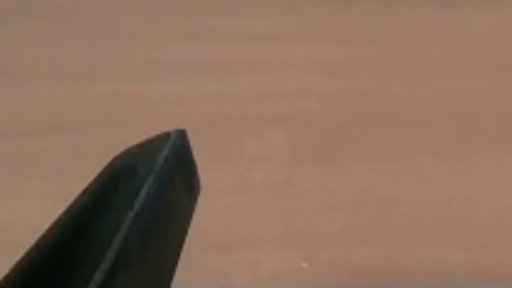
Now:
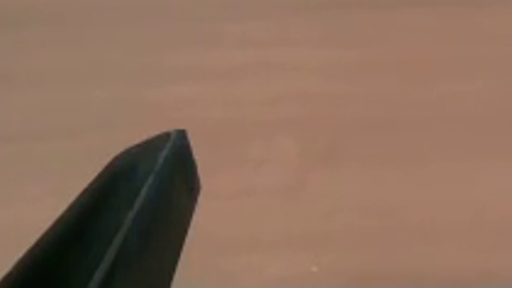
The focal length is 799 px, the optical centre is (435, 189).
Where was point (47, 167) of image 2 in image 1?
[38, 162]
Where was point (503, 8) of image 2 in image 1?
[496, 5]
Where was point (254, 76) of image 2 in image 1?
[246, 72]
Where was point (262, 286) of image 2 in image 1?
[254, 283]
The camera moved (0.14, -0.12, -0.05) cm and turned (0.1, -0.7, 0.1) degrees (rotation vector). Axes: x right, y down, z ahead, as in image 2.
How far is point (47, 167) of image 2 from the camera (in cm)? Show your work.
In image 1: (38, 162)
Lens distortion: small
Corrected for the turn = (38, 162) rotated by (-0.1, 0.7, -0.1) degrees = (50, 164)
Disparity in x = 50 - 47 = 3 px, too small to triangulate
Depth ≈ 46.5 cm
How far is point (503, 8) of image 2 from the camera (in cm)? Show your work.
In image 1: (496, 5)
Lens distortion: small
Corrected for the turn = (496, 5) rotated by (-0.1, 0.7, -0.1) degrees = (505, 6)
Disparity in x = 505 - 503 = 2 px, too small to triangulate
Depth ≈ 57.7 cm
